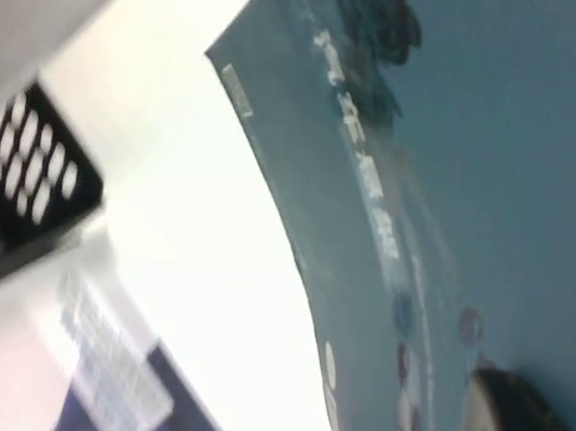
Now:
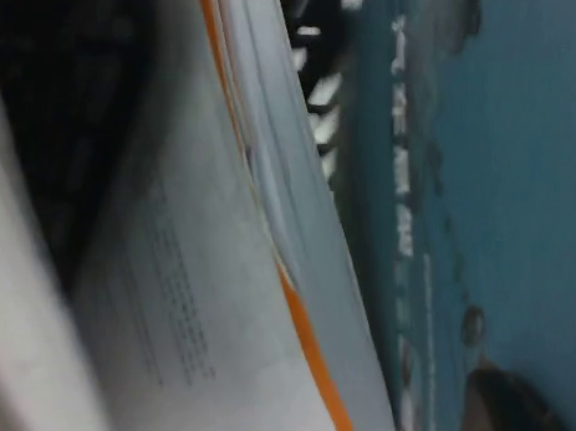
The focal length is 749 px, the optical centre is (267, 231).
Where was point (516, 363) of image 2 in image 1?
on the gripper
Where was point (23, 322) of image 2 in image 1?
out of view
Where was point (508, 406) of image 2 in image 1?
on the gripper
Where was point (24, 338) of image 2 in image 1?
out of view
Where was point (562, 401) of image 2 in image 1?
on the gripper
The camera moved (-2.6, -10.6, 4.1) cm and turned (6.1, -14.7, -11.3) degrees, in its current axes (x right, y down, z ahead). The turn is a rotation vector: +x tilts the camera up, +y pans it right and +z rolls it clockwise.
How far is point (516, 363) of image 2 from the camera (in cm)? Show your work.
Match in image 1: it moves with the camera, so can't triangulate
Depth ≈ 10.5 cm
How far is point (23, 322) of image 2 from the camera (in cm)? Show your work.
Match in image 1: out of view, so can't triangulate
Depth ≈ 16.3 cm
